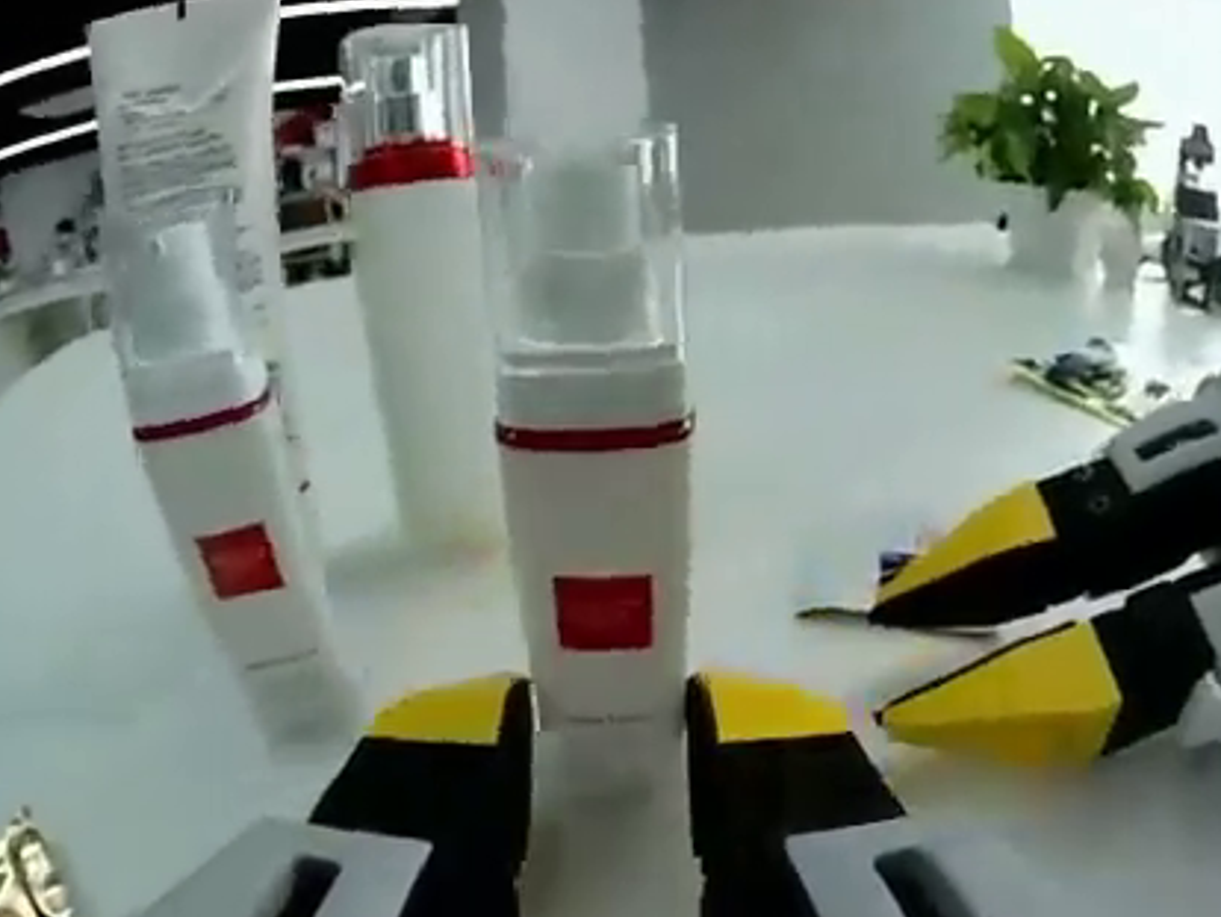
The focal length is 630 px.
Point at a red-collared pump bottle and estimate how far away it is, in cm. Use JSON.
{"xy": [579, 213], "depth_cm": 7.9}
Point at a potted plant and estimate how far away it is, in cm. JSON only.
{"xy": [1057, 134], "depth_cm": 67.5}
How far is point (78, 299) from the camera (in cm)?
181.2
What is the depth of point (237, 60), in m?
0.14
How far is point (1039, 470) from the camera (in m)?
0.22
